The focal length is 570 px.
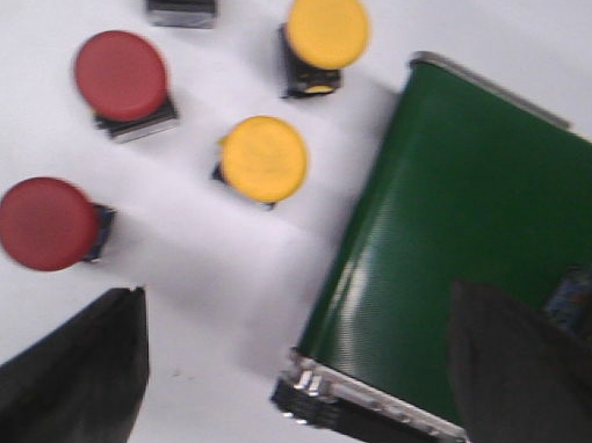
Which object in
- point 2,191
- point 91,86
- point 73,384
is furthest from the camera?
point 2,191

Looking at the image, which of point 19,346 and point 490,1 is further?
point 490,1

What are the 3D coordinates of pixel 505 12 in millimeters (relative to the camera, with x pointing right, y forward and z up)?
(129, 347, 129)

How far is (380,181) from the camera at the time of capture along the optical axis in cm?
26.1

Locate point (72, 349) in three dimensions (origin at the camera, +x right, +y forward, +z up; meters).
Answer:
(-0.034, 0.088, -0.019)

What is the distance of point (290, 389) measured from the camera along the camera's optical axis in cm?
25.1

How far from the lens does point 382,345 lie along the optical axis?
0.844 ft

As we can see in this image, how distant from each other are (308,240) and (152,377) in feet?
0.36

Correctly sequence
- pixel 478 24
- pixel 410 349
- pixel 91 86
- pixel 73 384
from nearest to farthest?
pixel 73 384 < pixel 91 86 < pixel 410 349 < pixel 478 24

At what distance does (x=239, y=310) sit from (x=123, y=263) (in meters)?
0.07

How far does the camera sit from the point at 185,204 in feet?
1.02

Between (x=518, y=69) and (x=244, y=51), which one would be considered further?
(x=518, y=69)

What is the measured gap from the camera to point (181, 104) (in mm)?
311

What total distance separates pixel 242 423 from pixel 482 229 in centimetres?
16.4

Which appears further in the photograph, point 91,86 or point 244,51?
point 244,51

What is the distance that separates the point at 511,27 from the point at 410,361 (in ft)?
0.72

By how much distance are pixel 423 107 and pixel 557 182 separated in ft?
0.25

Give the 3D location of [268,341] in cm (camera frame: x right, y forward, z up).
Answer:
(-1.5, 31.7, -6.6)

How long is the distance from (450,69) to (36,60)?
0.700 feet

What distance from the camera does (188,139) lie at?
12.27 inches

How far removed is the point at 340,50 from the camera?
0.25 metres

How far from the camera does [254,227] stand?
31.7cm

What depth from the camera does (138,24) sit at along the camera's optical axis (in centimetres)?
30.9
